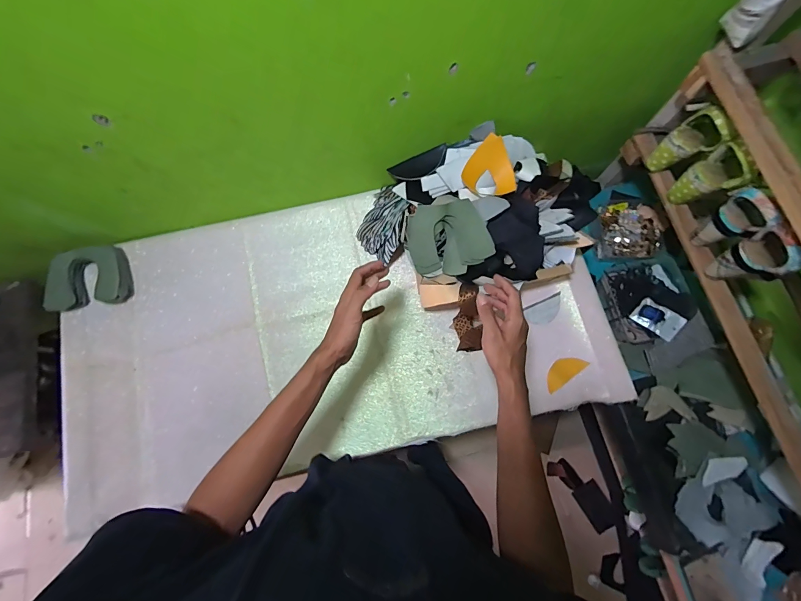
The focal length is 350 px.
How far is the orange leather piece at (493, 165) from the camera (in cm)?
70.4
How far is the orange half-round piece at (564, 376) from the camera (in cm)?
78.5
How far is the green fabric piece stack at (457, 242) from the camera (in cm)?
71.1
